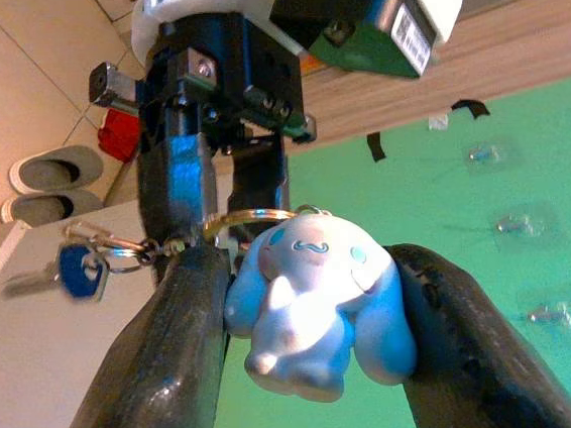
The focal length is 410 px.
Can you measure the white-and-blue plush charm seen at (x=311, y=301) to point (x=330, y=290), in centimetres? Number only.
0.5
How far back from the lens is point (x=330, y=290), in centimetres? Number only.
7.9
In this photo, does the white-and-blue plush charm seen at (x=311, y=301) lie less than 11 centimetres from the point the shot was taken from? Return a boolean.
true
